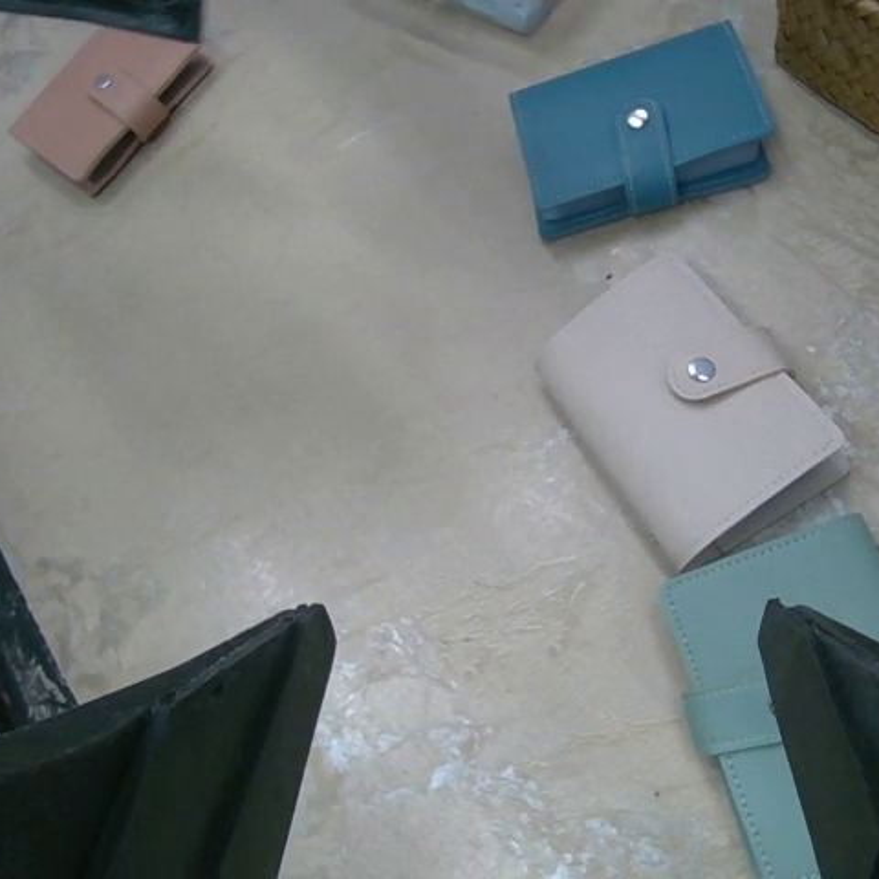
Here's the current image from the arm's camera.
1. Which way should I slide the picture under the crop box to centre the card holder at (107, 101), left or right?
right
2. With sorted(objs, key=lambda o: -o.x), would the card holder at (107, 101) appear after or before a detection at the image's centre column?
after
